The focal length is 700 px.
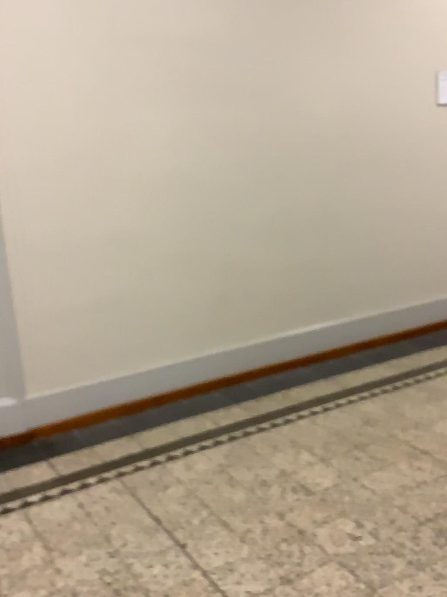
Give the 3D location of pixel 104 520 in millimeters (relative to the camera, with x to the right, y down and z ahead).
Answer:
(-465, 863, 2800)

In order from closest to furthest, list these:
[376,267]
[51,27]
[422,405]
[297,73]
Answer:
1. [51,27]
2. [422,405]
3. [297,73]
4. [376,267]

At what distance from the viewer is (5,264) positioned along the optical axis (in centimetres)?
339

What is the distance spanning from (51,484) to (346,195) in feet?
8.10

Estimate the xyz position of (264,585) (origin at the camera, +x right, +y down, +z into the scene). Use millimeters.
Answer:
(137, 942, 2337)

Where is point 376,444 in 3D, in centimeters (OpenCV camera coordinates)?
(71, 68, 325)

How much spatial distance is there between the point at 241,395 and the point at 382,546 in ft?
5.26

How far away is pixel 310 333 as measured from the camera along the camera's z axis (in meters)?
4.44

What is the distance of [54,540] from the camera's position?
2702 mm

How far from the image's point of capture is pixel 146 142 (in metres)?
3.69

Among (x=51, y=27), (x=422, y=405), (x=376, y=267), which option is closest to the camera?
(x=51, y=27)

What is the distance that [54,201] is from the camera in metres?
3.51

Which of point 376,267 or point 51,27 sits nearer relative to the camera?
point 51,27

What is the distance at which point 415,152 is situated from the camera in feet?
15.2

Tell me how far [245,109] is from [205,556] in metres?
2.44

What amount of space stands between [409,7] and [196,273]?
2.20 meters

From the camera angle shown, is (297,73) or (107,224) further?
(297,73)

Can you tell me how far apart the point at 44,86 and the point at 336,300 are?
221 cm

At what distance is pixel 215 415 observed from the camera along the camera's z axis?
3.75m

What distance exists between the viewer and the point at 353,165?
173 inches

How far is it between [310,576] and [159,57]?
2594mm

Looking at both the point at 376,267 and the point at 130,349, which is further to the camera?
the point at 376,267

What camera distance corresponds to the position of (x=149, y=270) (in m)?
3.84
